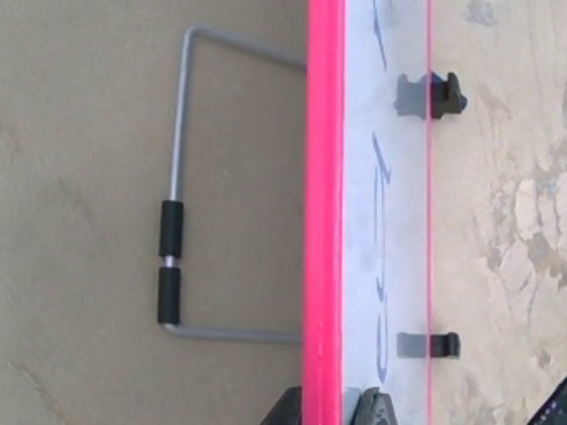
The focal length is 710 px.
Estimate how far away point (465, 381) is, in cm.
45.7
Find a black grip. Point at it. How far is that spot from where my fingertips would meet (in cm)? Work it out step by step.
Where the fingertips would meet: pixel (334, 406), depth ≈ 14.8 cm
Black grip: pixel (169, 275), depth ≈ 34.2 cm
Forward = object depth - fingertip depth = 34.2 - 14.8 = 19.4 cm
Right of the fingertips ≈ -9.0 cm
Down from the fingertips ≈ -3.1 cm
Total distance = sqrt(forward^2 + right^2 + down^2) = sqrt(19.4^2 + (-9.0)^2 + (-3.1)^2) = 21.6 cm
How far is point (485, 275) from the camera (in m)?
0.478
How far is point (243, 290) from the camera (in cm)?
37.1
